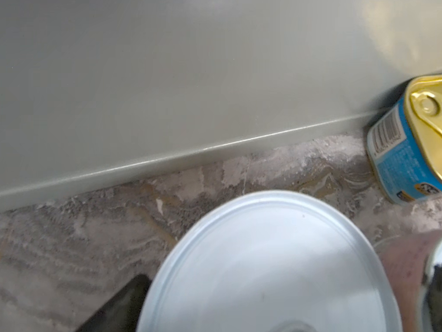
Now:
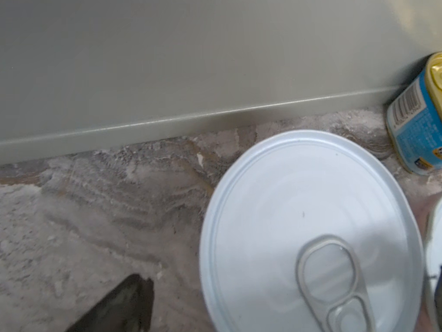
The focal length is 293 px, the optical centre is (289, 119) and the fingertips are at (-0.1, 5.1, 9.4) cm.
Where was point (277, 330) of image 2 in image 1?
out of view
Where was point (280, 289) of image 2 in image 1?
out of view
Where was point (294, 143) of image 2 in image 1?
[256, 206]
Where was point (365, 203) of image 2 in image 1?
[337, 277]
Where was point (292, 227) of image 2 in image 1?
[249, 312]
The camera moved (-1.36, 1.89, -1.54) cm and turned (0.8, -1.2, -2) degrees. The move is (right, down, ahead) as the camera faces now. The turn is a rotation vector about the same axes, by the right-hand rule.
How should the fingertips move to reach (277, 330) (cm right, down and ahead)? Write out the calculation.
Match in image 1: out of view, so can't triangulate
Depth by eye ≈ 8.6 cm
Right of the camera ≈ -0.3 cm
Down from the camera ≈ 5.8 cm
From the fingertips = (right, down, depth) - fingertips = (-0.3, 5.8, 8.6) - (-0.1, 5.1, 9.4) = (-0.2, 0.7, -0.8) cm
Would closing now pinch that exact spot? yes
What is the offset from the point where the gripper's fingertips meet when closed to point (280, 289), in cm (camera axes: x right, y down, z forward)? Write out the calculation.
Match in image 1: out of view, so can't triangulate
Depth by eye ≈ 9.1 cm
Right of the camera ≈ -0.3 cm
Down from the camera ≈ 4.9 cm
From the fingertips = (right, down, depth) - fingertips = (-0.3, 4.9, 9.1) - (-0.1, 5.1, 9.4) = (-0.2, -0.2, -0.3) cm
Would closing now pinch that exact spot? yes
